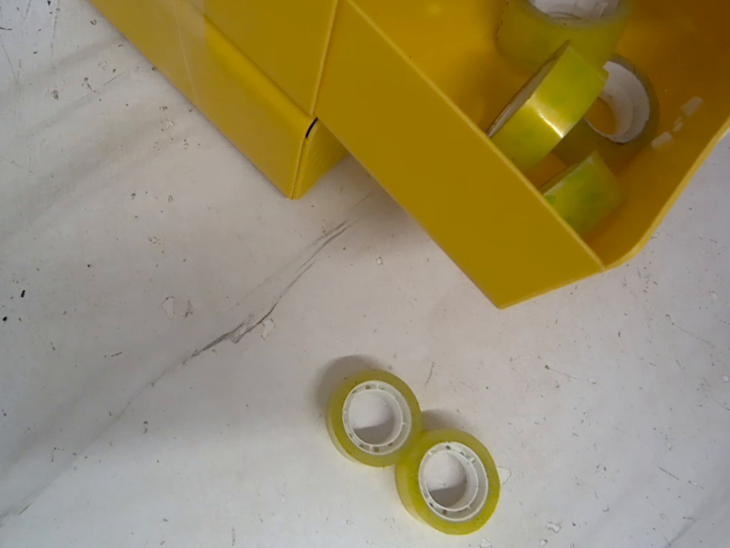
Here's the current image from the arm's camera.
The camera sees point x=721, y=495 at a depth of 298 mm.
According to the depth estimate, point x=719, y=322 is 334 mm from the camera.
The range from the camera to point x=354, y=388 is 245 mm.
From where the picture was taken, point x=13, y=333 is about 222 mm away.
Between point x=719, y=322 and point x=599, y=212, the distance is 204 mm.
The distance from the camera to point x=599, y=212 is 186 mm.
